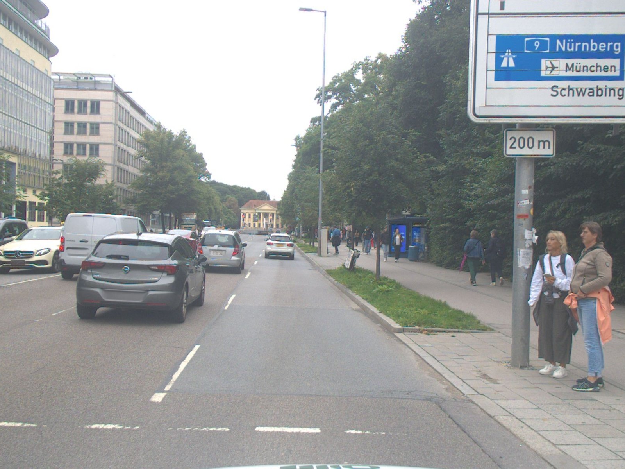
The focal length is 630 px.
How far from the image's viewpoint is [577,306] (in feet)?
23.7

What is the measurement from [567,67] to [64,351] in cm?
694

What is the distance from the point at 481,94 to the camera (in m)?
7.65

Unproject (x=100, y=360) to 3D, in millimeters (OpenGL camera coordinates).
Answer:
(-2502, -1410, -7383)

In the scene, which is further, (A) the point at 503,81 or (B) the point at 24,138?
(B) the point at 24,138

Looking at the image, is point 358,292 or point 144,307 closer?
point 144,307

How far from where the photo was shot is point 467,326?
10.7 meters

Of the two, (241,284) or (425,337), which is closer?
(425,337)

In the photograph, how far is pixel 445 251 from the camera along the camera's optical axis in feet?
96.9

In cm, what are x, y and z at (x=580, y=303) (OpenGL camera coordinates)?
(294, -72, -700)

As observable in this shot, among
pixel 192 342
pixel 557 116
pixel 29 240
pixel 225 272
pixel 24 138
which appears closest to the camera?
pixel 557 116

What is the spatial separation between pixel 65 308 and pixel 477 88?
8.15 metres

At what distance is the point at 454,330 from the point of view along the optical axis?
10473 mm

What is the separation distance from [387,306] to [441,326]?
227 cm

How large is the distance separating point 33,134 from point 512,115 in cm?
6497

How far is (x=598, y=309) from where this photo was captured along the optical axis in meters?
6.83

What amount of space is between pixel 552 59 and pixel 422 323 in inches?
190

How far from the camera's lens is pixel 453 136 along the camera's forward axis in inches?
1134

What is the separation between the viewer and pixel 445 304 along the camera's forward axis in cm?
1331

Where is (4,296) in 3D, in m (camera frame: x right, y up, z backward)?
(-6.35, -1.23, -12.85)

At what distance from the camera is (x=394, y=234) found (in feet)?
111

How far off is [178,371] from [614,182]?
39.5 feet

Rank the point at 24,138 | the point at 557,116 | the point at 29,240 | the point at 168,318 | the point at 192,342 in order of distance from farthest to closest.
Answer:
the point at 24,138 > the point at 29,240 > the point at 168,318 > the point at 192,342 > the point at 557,116
